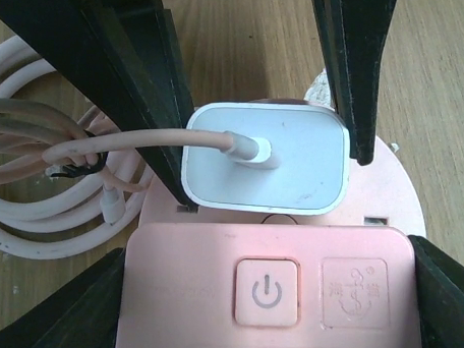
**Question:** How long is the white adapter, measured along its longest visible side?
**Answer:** around 1.7 inches

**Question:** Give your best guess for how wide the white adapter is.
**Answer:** around 1.1 inches

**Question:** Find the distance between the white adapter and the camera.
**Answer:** around 3.9 inches

